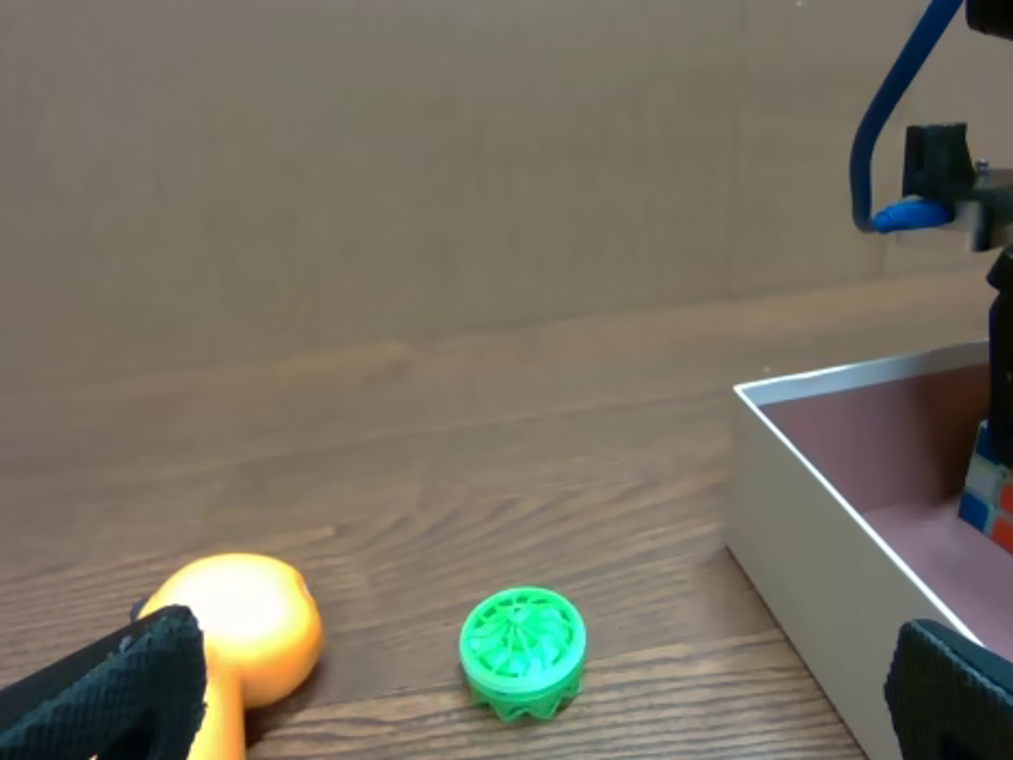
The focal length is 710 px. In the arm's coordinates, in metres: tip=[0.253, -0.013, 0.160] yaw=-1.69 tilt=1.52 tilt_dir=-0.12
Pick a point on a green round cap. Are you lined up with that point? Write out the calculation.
Green round cap: at (521, 630)
Where the gripper would land if it went straight down: below the image
Error right in the image ≈ -0.023 m
Error up in the image ≈ 0.135 m
Image right, in the arm's axes = (cos(yaw), sin(yaw)) = (cos(-1.69), sin(-1.69)) = (-0.119, -0.993)
Image up, in the arm's axes = (-sin(yaw), cos(yaw)) = (0.993, -0.119)
Move = error right × image right + error up × image up = -0.023 × (-0.119, -0.993) + 0.135 × (0.993, -0.119) = (0.137, 0.007) m
Goal = tip + move = (0.253, -0.013) + (0.137, 0.007) = (0.390, -0.006) m
Distance to move = √(0.137² + 0.007²) = 0.137 m
Lined up (within 0.02 m)? 0.137 ≥ 0.02, so no
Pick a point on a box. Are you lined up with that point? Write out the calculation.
Box: at (860, 554)
Where the gripper would land if it went straight down: below the image
Error right in the image ≈ 0.096 m
Error up in the image ≈ 0.111 m
Image right, in the arm's axes = (cos(yaw), sin(yaw)) = (cos(-1.69), sin(-1.69)) = (-0.119, -0.993)
Image up, in the arm's axes = (-sin(yaw), cos(yaw)) = (0.993, -0.119)
Move = error right × image right + error up × image up = 0.096 × (-0.119, -0.993) + 0.111 × (0.993, -0.119) = (0.099, -0.109) m
Goal = tip + move = (0.253, -0.013) + (0.099, -0.109) = (0.352, -0.122) m
Distance to move = √(0.099² + (-0.109)²) = 0.147 m
Lined up (within 0.02 m)? 0.147 ≥ 0.02, so no
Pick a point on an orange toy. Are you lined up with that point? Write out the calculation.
Orange toy: at (241, 589)
Where the gripper would land if it went straight down: below the image
Error right in the image ≈ -0.129 m
Error up in the image ≈ 0.134 m
Image right, in the arm's axes = (cos(yaw), sin(yaw)) = (cos(-1.69), sin(-1.69)) = (-0.119, -0.993)
Image up, in the arm's axes = (-sin(yaw), cos(yaw)) = (0.993, -0.119)
Move = error right × image right + error up × image up = -0.129 × (-0.119, -0.993) + 0.134 × (0.993, -0.119) = (0.148, 0.112) m
Goal = tip + move = (0.253, -0.013) + (0.148, 0.112) = (0.401, 0.099) m
Distance to move = √(0.148² + 0.112²) = 0.186 m
Lined up (within 0.02 m)? 0.186 ≥ 0.02, so no
